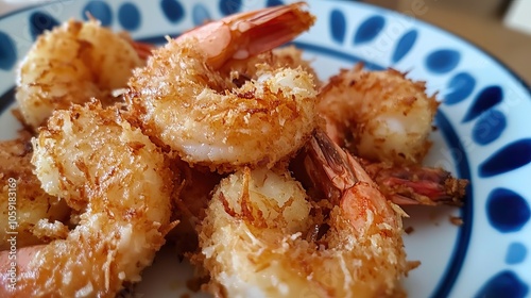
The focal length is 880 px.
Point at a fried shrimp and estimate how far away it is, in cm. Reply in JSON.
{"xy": [73, 68], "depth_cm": 27.6}
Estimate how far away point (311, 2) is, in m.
0.336
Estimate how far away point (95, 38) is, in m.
0.283
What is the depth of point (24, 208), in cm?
23.9
